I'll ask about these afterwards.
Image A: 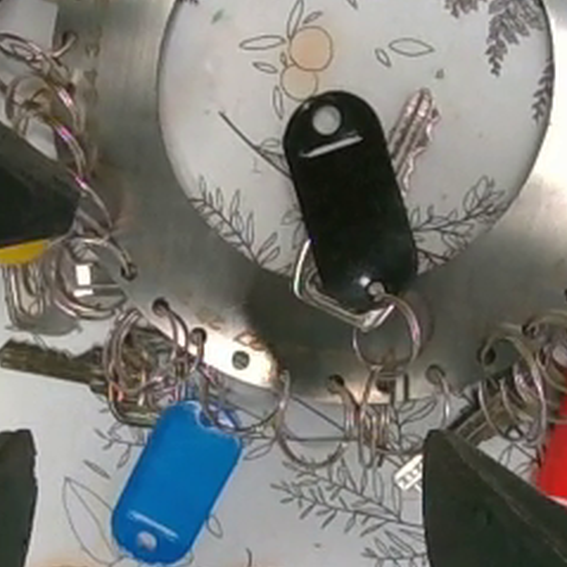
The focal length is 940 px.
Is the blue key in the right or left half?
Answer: left
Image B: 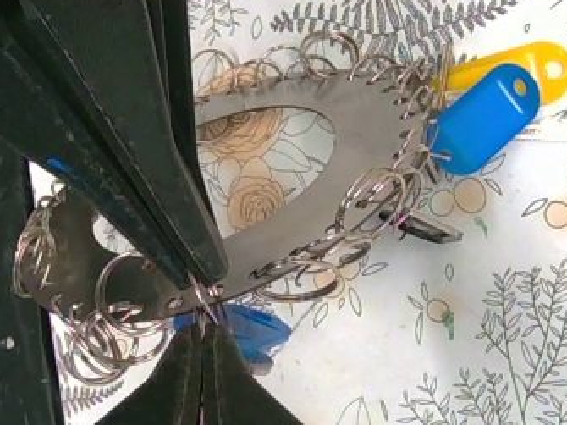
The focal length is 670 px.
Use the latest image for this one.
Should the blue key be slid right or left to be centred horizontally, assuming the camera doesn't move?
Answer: left
